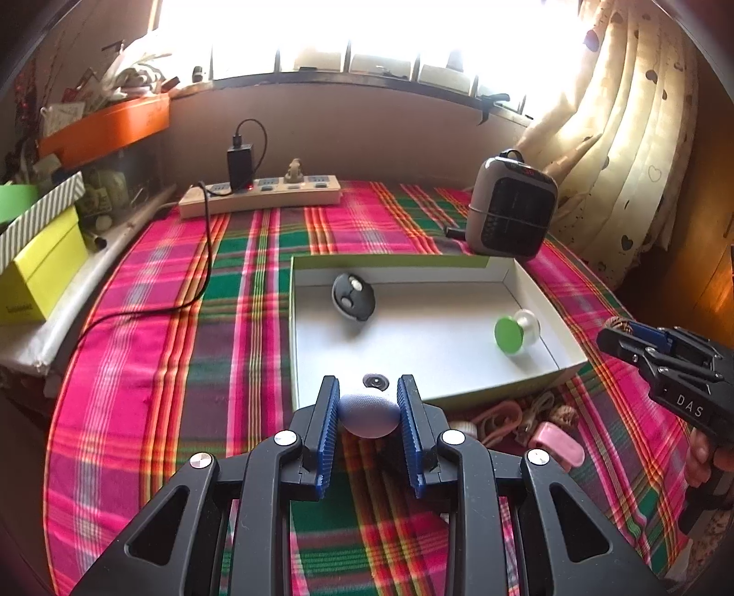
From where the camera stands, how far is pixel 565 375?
0.19 meters

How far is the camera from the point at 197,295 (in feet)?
0.76

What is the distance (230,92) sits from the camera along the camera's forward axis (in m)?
0.37

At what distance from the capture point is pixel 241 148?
0.33 meters

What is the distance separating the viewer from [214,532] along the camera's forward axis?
47 millimetres

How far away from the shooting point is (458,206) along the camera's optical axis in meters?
0.47

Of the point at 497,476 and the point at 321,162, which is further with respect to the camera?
the point at 321,162

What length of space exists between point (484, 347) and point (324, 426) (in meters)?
0.19

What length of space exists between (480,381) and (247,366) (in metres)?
0.18

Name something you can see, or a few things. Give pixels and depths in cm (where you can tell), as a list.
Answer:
- power strip (261, 195): 36.3 cm
- green-and-white spool (514, 332): 21.4 cm
- pink clip (555, 442): 14.7 cm
- black round remote (353, 297): 22.8 cm
- shallow white box (293, 330)
- yellow box (41, 266)

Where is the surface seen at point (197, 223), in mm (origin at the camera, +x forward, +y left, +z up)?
(336, 241, 125)

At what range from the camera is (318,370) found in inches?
7.68

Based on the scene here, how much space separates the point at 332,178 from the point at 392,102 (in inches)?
8.78

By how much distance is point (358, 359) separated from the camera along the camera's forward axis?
0.680 feet

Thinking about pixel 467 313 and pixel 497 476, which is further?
pixel 467 313

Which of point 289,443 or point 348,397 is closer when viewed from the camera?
point 289,443

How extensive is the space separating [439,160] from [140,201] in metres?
0.61

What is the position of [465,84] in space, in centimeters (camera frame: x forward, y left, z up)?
(43.0, -21.2, 48.6)
